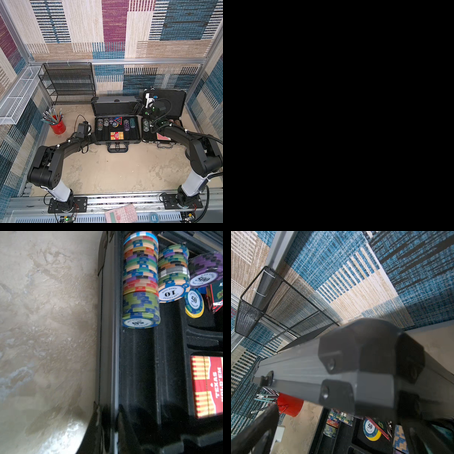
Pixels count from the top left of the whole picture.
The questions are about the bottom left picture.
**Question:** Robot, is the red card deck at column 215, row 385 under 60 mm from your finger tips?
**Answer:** No

